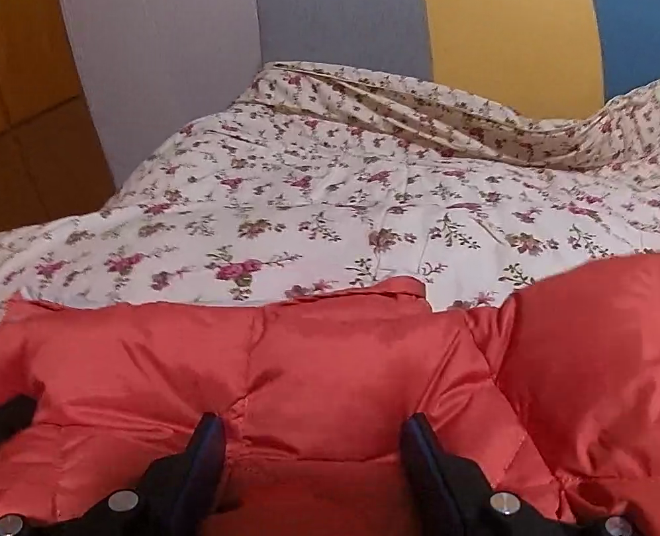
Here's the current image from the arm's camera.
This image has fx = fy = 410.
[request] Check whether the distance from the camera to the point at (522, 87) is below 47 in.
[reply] yep
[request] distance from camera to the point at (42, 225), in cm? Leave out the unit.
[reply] 42.0
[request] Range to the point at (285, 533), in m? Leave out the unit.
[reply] 0.077
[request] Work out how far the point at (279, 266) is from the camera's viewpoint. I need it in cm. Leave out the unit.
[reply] 26.6
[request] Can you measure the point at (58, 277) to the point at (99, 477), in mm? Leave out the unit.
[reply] 285
